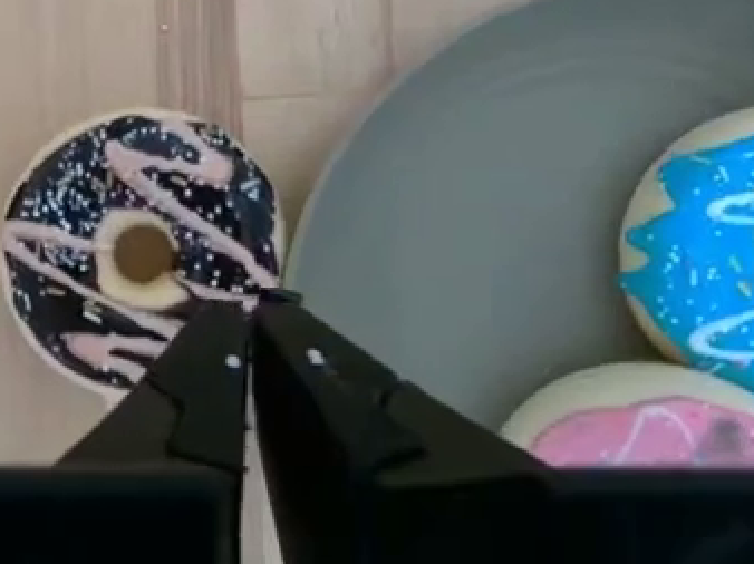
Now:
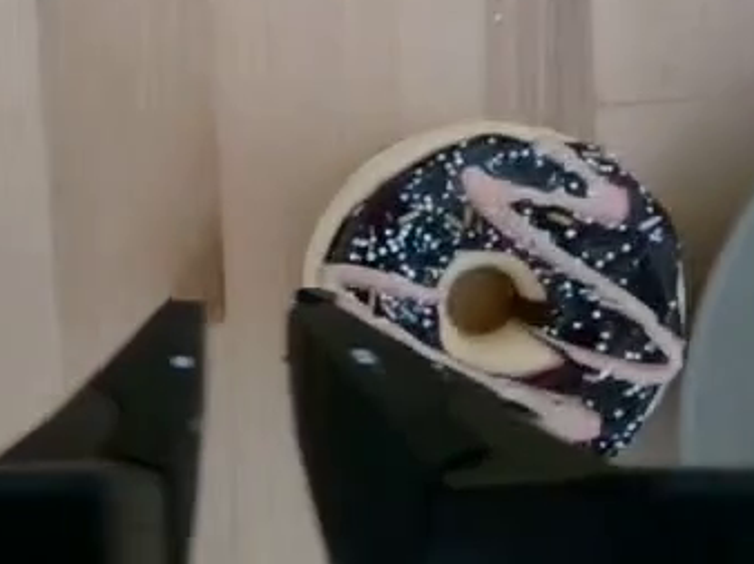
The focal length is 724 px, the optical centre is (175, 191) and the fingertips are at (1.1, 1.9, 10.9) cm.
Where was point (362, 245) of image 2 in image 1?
[29, 205]
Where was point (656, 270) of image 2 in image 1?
[254, 221]
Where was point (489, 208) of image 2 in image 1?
[125, 173]
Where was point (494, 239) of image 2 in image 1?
[131, 198]
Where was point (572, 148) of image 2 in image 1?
[192, 126]
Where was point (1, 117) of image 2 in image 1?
out of view
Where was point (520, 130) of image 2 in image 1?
[159, 113]
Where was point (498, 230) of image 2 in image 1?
[133, 191]
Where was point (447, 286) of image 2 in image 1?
[109, 240]
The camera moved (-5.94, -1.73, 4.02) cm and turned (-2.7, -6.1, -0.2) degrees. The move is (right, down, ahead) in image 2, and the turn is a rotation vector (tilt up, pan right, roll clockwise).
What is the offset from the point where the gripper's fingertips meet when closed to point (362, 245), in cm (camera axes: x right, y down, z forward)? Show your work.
In image 1: (29, 205)
Lens distortion: small
Corrected for the turn = (29, 205) rotated by (2.7, 6.1, 0.2) degrees = (108, 171)
Shift in x = 108 - 362 = -254 px
Pixels from centre = 108 - 175 = -67 px
Depth = (focal length · move right - pixels from centre · move ahead) / shift = (724 · (-5.94) - (-67) · 4.02) / (-254) = (-4300.56 - (-269.34)) / (-254) = -4031.22 / (-254) = 15.9 cm
Right of the camera = (x - centre x) · depth / focal length = (362 - 175) · 15.9 / 724 = 4.1 cm
Down from the camera = (y - centre y) · depth / focal length = (245 - 191) · 15.9 / 724 = 1.2 cm
Offset = (right, down, depth) - fingertips = (4.1, 1.2, 15.9) - (1.1, 1.9, 10.9) = (3.0, -0.7, 5.0) cm
Would closing now pinch that exact spot? no
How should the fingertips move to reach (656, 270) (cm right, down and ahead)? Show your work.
In image 1: (254, 221)
Lens distortion: small
Corrected for the turn = (254, 221) rotated by (2.7, 6.1, 0.2) degrees = (333, 187)
Shift in x = 333 - 656 = -323 px
Pixels from centre = 333 - 175 = 158 px
Depth = (focal length · move right - pixels from centre · move ahead) / shift = (724 · (-5.94) - 158 · 4.02) / (-323) = (-4300.56 - 635.16) / (-323) = -4935.72 / (-323) = 15.3 cm
Right of the camera = (x - centre x) · depth / focal length = (656 - 175) · 15.3 / 724 = 10.2 cm
Down from the camera = (y - centre y) · depth / focal length = (270 - 191) · 15.3 / 724 = 1.7 cm
Offset = (right, down, depth) - fingertips = (10.2, 1.7, 15.3) - (1.1, 1.9, 10.9) = (9.1, -0.2, 4.4) cm
Would closing now pinch that exact spot? no
